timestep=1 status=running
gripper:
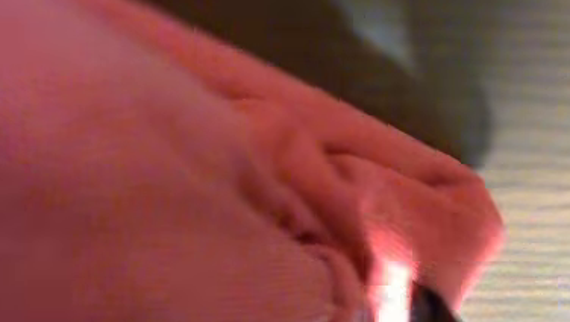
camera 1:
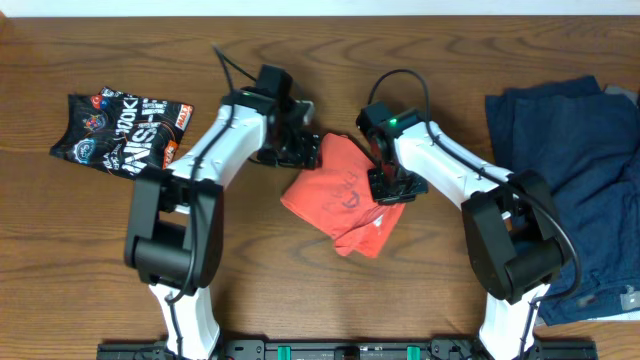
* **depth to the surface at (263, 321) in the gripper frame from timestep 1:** 81 millimetres
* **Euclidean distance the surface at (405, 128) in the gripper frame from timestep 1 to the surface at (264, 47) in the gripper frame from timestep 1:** 32 millimetres
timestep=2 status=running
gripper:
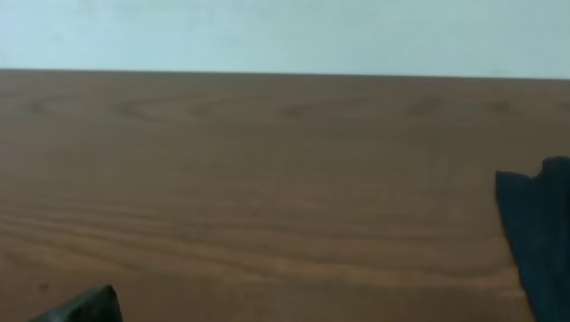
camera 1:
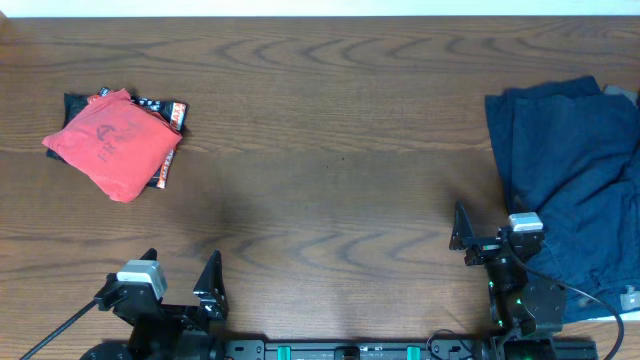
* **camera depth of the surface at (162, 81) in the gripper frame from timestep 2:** 636 millimetres
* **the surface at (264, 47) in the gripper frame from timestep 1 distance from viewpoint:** 87 millimetres
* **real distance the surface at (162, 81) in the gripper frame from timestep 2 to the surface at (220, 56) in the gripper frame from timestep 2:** 77 millimetres
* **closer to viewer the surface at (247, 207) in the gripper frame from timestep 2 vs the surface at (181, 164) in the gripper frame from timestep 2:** the surface at (247, 207) in the gripper frame from timestep 2
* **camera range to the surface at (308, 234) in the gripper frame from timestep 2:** 369 millimetres
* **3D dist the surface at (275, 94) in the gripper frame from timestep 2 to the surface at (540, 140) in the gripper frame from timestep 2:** 292 millimetres
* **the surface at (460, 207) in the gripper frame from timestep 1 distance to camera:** 95 millimetres
